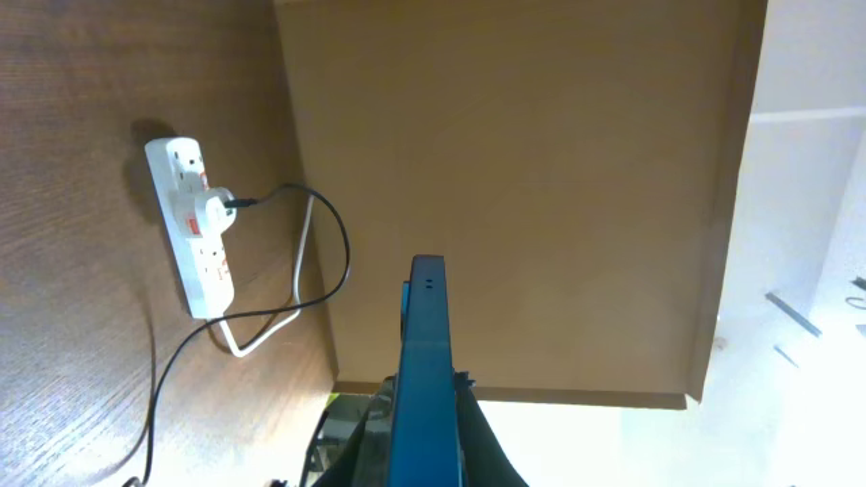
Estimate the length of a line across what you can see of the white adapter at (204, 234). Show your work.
True size ≈ 20.5 cm
Endpoints: (179, 138), (225, 309)
Apparent size = √((225 − 179)² + (309 − 138)²) = 177 px
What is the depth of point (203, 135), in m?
0.55
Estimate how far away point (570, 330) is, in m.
0.90
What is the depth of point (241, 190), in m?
0.63
